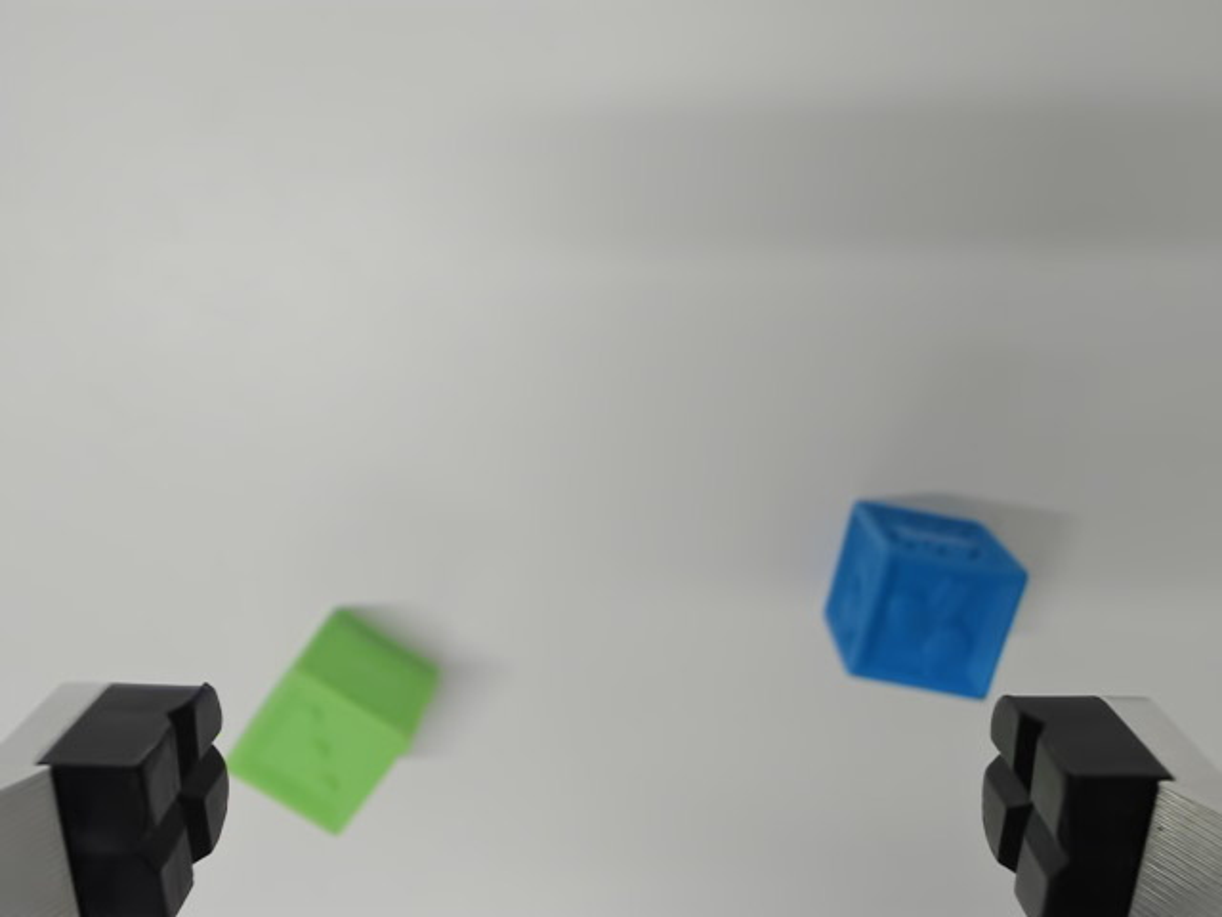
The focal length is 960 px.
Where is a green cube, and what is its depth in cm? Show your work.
Pixel: (337, 721)
Opposite edges: (279, 684), (395, 759)
Span in the image = sqrt((395 - 279)^2 + (759 - 684)^2) = 138 px
Real span: about 5.4 cm
Depth = focal length * real span / span in the image = 960 * 5.4 / 138 = 37.6 cm
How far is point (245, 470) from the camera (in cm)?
40.4
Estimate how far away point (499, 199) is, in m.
0.372
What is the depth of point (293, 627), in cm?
42.4
